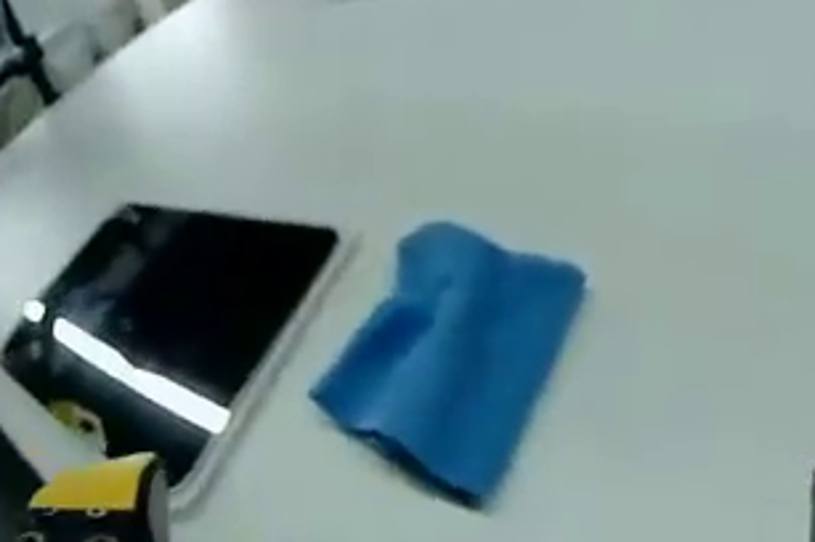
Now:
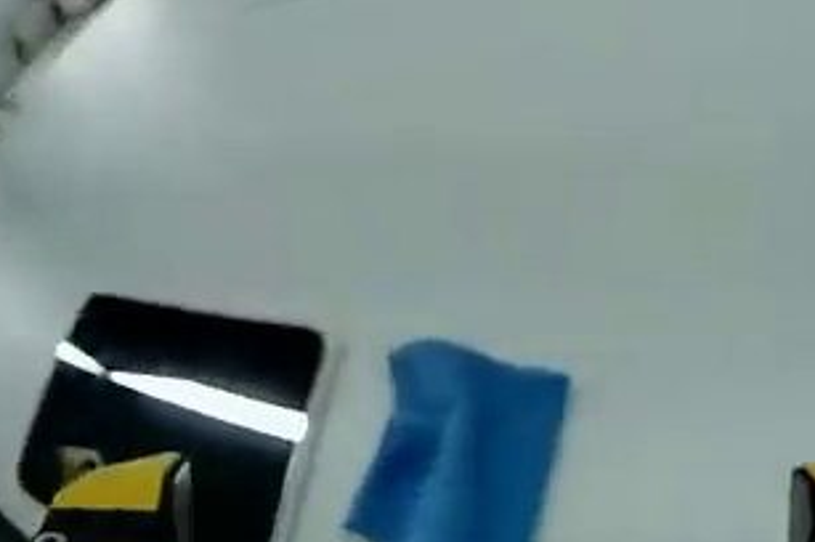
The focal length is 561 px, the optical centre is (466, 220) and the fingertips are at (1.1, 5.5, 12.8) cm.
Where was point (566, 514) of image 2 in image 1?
[561, 414]
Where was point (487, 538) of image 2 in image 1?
[466, 427]
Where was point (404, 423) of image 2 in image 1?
[399, 302]
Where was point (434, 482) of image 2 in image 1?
[418, 355]
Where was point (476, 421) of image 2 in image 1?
[476, 302]
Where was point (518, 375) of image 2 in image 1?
[529, 265]
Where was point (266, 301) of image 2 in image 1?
[290, 209]
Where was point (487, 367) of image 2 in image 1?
[497, 257]
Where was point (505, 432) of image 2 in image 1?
[507, 320]
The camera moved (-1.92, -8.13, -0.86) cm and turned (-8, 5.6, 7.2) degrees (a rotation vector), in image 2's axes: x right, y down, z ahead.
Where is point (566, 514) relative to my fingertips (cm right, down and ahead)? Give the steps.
In image 1: (561, 414)
Lens distortion: too large to triangulate
Depth ≈ 20.3 cm
Right of the camera ≈ 4.1 cm
Down from the camera ≈ 11.9 cm
From the fingertips = (right, down, depth) - fingertips = (4.1, 11.9, 20.3) - (1.1, 5.5, 12.8) = (3.0, 6.4, 7.5) cm
Between the fingers? no
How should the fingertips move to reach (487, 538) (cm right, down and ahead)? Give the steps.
In image 1: (466, 427)
Lens distortion: too large to triangulate
Depth ≈ 19.1 cm
Right of the camera ≈ 0.8 cm
Down from the camera ≈ 12.2 cm
From the fingertips = (right, down, depth) - fingertips = (0.8, 12.2, 19.1) - (1.1, 5.5, 12.8) = (-0.3, 6.7, 6.3) cm
Between the fingers? no
